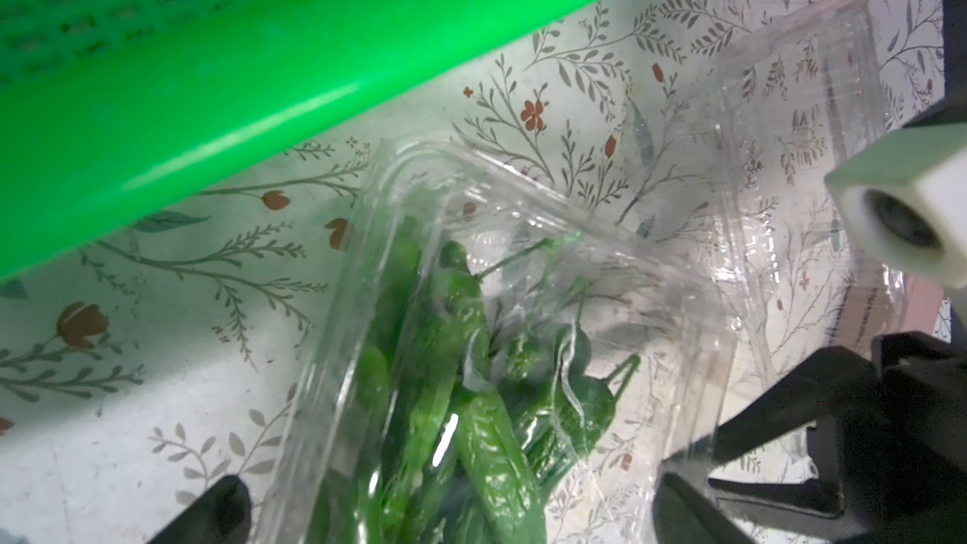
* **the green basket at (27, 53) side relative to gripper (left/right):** Left
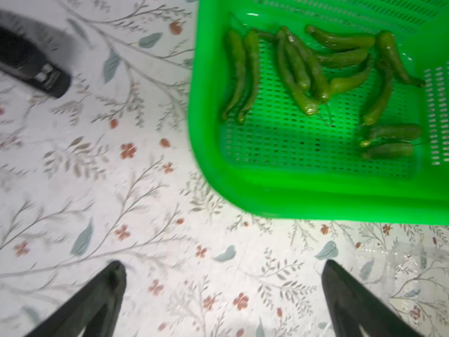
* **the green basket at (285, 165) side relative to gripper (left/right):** Right
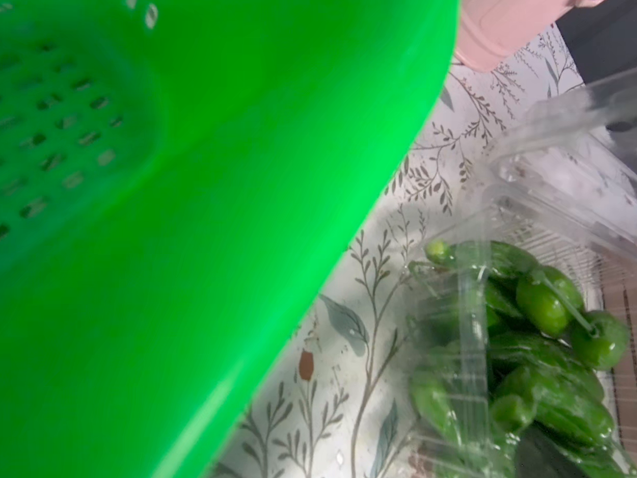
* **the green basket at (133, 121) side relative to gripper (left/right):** Left
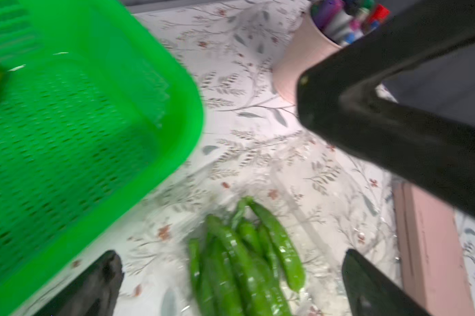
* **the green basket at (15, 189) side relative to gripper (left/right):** Left
